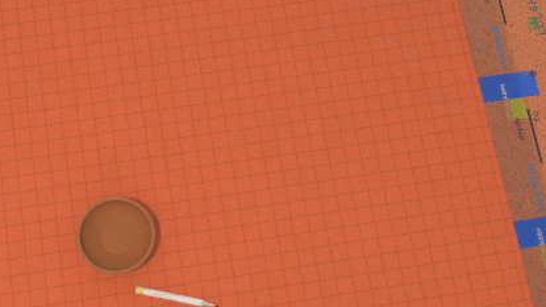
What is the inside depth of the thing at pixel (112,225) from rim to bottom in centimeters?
2
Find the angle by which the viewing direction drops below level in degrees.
73
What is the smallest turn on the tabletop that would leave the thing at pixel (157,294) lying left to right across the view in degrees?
11
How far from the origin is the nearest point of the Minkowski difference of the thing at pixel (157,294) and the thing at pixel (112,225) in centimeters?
2
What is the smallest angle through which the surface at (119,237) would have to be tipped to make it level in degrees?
0
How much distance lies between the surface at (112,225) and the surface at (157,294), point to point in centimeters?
9
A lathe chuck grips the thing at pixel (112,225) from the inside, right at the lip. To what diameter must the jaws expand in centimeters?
8
